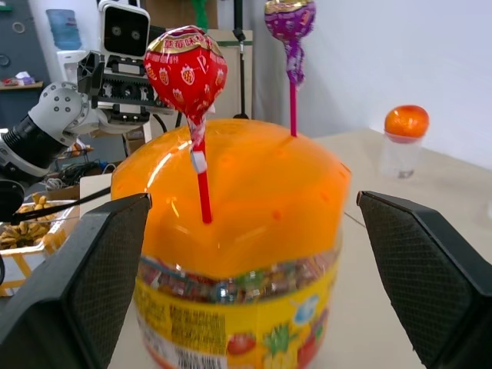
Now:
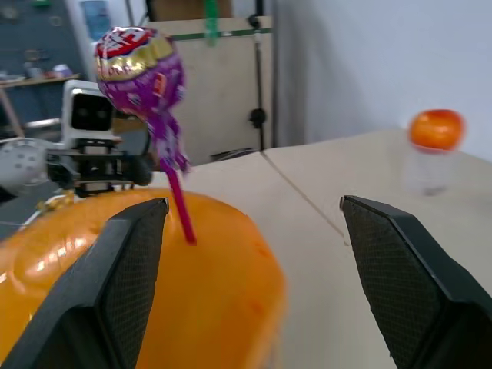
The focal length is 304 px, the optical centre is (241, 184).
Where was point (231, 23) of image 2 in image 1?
[218, 34]
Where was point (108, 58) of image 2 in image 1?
moved
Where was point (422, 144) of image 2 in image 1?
[396, 134]
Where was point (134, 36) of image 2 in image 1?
moved
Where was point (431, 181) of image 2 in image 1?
[404, 167]
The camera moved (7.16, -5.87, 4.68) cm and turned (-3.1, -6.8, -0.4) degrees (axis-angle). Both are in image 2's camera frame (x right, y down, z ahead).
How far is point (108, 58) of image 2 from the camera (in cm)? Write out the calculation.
Match in image 1: it moved, so can't triangulate
Depth ≈ 12.0 cm
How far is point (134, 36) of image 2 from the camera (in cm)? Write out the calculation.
Match in image 1: it moved, so can't triangulate
Depth ≈ 12.1 cm
